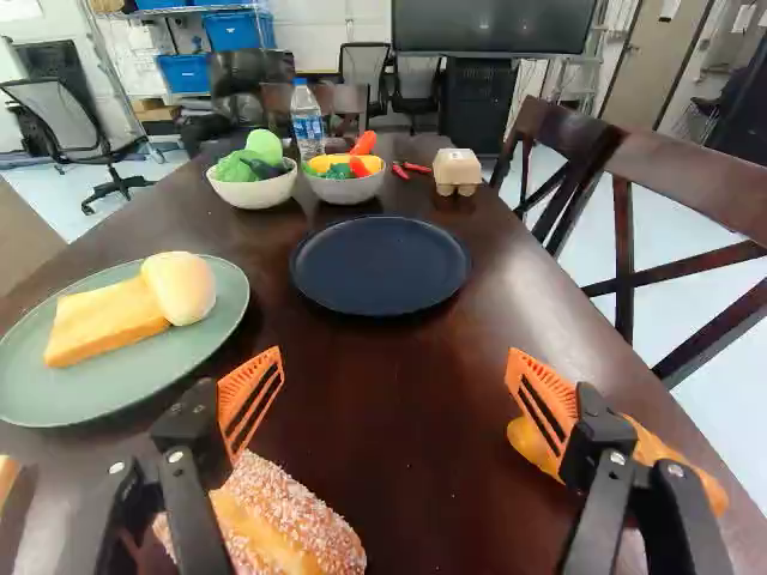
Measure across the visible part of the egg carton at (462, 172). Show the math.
Real span ≈ 10.1 cm
Opposite edges: (433, 172), (482, 172)
Span in pixels = 482 - 433 = 49 px
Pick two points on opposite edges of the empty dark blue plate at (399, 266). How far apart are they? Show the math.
Real span ≈ 24.6 cm
Opposite edges: (290, 266), (470, 266)
Span in pixels = 470 - 290 = 180 px
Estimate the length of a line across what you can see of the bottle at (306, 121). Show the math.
Real span ≈ 6.1 cm
Opposite edges: (293, 123), (321, 119)
Span in pixels = √((321 - 293)² + (123 - 119)²) = 28 px
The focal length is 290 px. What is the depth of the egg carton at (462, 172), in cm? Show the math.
Depth = focal length · real span / span in pixels = 290 · 10.1 / 49 = 59.8 cm
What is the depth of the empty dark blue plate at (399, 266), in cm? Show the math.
Depth = focal length · real span / span in pixels = 290 · 24.6 / 180 = 39.6 cm
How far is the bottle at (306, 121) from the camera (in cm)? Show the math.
Depth = focal length · real span / span in pixels = 290 · 6.1 / 28 = 63.2 cm
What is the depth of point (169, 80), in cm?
265.1
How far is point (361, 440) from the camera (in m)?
0.234
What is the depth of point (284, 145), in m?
0.920
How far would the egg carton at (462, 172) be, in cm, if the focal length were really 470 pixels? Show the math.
Depth = focal length · real span / span in pixels = 470 · 10.1 / 49 = 96.9 cm
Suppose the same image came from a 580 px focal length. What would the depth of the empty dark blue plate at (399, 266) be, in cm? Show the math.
Depth = focal length · real span / span in pixels = 580 · 24.6 / 180 = 79.3 cm
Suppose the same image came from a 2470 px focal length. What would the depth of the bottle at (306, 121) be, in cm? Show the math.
Depth = focal length · real span / span in pixels = 2470 · 6.1 / 28 = 538.1 cm
